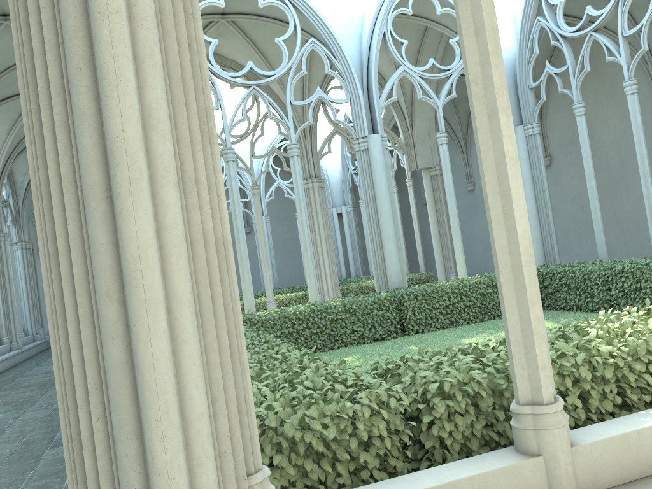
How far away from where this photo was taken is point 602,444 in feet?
8.60

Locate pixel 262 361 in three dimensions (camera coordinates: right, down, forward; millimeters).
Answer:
(-482, 884, 4249)

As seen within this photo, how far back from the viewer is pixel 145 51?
6.69 ft

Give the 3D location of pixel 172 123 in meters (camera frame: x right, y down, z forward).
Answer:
(-0.57, -0.45, 2.12)

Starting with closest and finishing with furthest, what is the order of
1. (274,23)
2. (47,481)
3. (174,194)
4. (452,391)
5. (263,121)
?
(174,194) < (452,391) < (47,481) < (274,23) < (263,121)

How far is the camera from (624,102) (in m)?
15.2

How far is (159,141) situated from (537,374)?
191 cm

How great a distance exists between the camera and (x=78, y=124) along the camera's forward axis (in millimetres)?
1979

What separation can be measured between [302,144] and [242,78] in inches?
97.6

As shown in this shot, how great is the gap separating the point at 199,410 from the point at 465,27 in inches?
81.5

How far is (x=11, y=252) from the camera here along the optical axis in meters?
19.4

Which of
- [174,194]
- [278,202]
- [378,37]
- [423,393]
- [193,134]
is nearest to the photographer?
[174,194]

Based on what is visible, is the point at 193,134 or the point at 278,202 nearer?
the point at 193,134

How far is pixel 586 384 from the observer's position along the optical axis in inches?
123

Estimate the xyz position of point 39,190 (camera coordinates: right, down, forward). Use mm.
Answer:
(-1055, -198, 2077)

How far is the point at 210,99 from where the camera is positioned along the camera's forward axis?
2299 mm

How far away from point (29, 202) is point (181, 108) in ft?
72.9

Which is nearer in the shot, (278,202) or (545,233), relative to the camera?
(545,233)

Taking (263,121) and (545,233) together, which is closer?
(545,233)

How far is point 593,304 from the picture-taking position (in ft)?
32.7

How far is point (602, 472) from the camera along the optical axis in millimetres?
2609

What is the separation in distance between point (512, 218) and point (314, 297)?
859cm

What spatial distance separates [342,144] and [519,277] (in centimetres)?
2215
